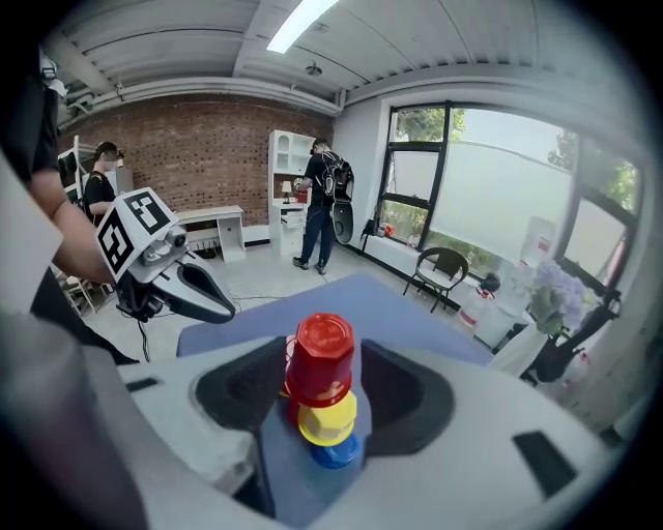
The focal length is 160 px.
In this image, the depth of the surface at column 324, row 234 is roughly 1.9m.
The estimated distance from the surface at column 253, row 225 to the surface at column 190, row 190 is 1.2m.
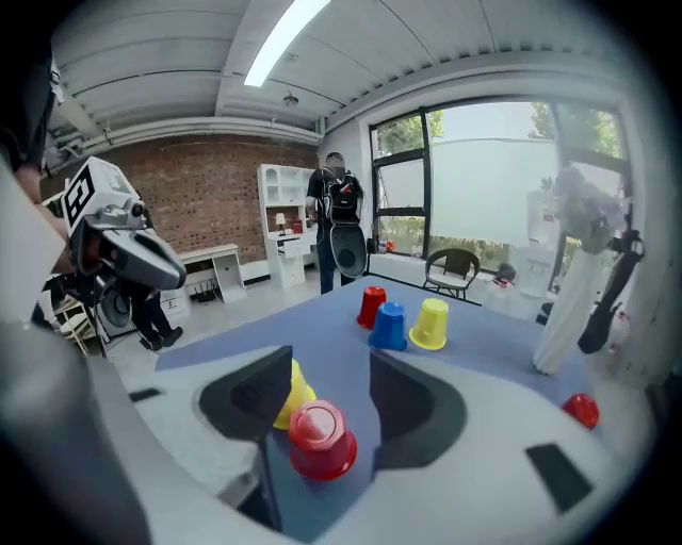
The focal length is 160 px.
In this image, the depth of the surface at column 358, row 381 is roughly 0.2m.
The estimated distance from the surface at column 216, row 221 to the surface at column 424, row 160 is 3.1m.
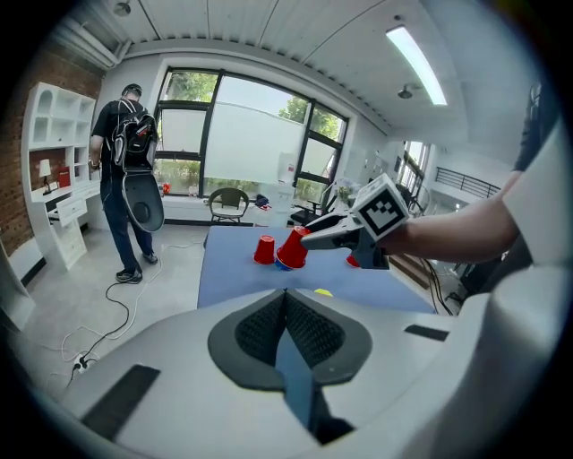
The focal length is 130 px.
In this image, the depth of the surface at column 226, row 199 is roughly 1.9m.
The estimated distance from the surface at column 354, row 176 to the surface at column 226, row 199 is 2.4m.
